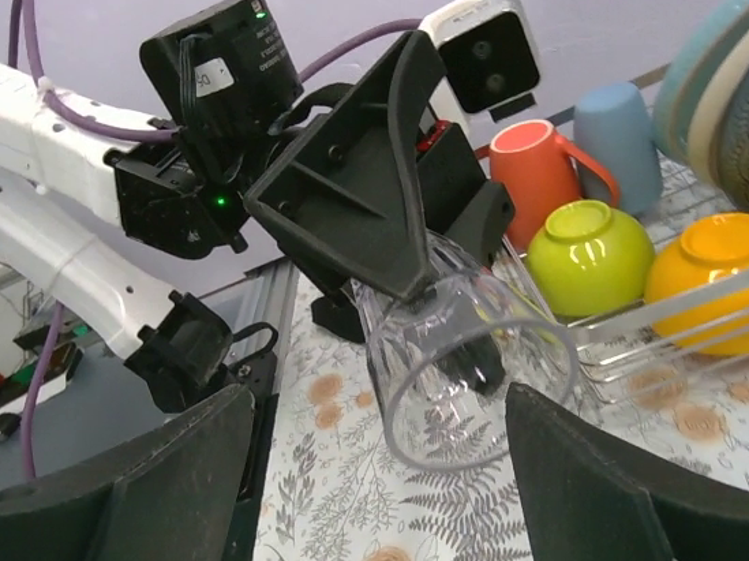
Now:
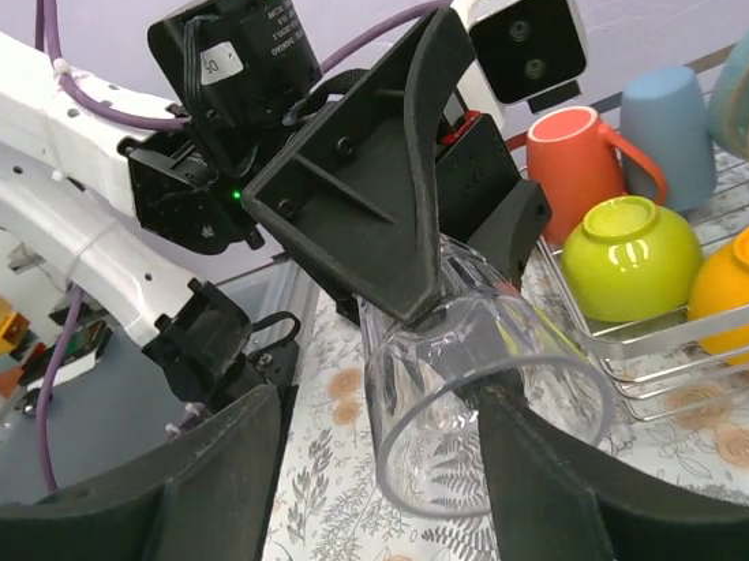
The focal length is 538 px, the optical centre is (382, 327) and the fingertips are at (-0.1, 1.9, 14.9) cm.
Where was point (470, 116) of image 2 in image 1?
[440, 125]
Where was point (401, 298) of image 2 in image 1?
[398, 279]
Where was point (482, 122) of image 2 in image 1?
[451, 130]
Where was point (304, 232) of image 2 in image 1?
[306, 228]
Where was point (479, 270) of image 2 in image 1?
[459, 257]
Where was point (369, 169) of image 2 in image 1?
[358, 173]
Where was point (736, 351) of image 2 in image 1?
[687, 332]
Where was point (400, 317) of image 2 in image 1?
[398, 295]
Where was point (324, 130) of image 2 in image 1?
[316, 138]
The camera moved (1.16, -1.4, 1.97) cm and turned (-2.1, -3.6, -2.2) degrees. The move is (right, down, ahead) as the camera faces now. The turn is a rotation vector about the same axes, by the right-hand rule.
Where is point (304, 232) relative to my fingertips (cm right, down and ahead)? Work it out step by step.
Match in image 1: (306, 228)
Lens distortion: small
Without the rotation = (306, 228) rotated by (2.1, 3.6, 2.2) degrees = (344, 206)
Shift in x = 344 − 304 = 40 px
Pixels from centre = 344 − 382 = -38 px
Depth = (focal length × move right − pixels from centre × move ahead) ÷ shift = (538 × 1.16 − (-38) × 1.97) ÷ 40 = (624.08 − (-74.86)) ÷ 40 = 698.94 ÷ 40 = 17.5 cm
Right of the camera = (x − centre x) × depth ÷ focal length = (304 − 382) × 17.5 ÷ 538 = -2.5 cm
Down from the camera = (y − centre y) × depth ÷ focal length = (232 − 327) × 17.5 ÷ 538 = -3.1 cm
Offset = (right, down, depth) − fingertips = (-2.5, -3.1, 17.5) − (-0.1, 1.9, 14.9) = (-2.4, -5.0, 2.6) cm
Would the fingertips close on that exact spot? no
